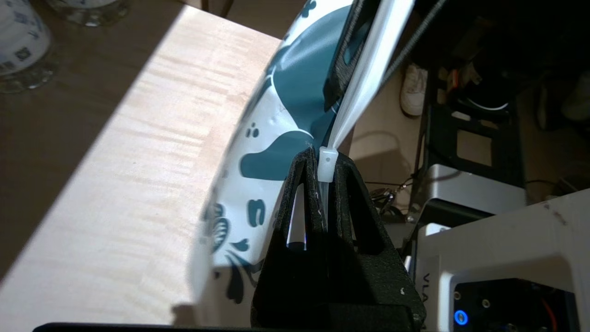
Prompt: So which is further, the spot at [423, 218] or the spot at [217, 47]?
Response: The spot at [423, 218] is farther.

Prompt: So which is further, the spot at [405, 133] or the spot at [488, 224]?
Response: The spot at [405, 133] is farther.

Prompt: So which is further, the spot at [143, 313] or the spot at [183, 198]?
Response: The spot at [183, 198] is farther.

Prompt: How far away from the viewer does the spot at [380, 152] sit?
Response: I'd say 118.1 cm.

Prompt: Distance, the spot at [423, 218] to the spot at [405, 133]?
Response: Straight line: 91.7 cm.

Prompt: distance from the spot at [488, 224] to the spot at [380, 152]?
Response: Roughly 93.0 cm.

